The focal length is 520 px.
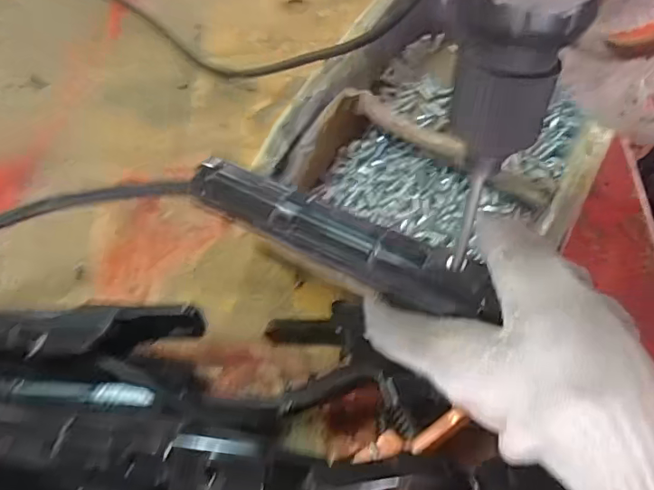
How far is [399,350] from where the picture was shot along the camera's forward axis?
0.223 m

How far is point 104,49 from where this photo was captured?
43.5cm

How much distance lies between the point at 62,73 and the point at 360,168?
261mm

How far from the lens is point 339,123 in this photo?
337mm

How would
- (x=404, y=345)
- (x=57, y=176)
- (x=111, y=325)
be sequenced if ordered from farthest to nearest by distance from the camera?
(x=57, y=176), (x=111, y=325), (x=404, y=345)

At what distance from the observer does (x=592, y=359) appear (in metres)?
0.168

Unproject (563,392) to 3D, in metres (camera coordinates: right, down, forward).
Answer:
(0.078, 0.049, 0.168)

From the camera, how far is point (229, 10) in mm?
456

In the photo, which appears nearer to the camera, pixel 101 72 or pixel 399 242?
pixel 399 242

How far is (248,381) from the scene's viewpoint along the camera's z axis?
303mm

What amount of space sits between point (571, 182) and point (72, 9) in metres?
0.429

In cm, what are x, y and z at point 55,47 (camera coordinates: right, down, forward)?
(-22.1, -16.2, 43.7)

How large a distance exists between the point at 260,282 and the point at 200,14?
0.265 metres

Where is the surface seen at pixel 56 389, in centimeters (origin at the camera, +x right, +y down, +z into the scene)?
(-14.3, 7.6, 28.2)

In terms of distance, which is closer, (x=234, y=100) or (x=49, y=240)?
(x=49, y=240)

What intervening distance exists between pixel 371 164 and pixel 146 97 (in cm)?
19.1

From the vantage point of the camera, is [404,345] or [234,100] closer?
[404,345]

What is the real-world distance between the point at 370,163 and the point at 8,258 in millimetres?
243

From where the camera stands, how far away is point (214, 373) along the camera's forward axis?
12.05 inches

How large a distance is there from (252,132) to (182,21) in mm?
140

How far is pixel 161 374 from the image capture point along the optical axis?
276 millimetres

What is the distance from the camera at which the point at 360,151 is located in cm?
35.0

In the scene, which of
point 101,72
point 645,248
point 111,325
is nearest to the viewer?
point 111,325
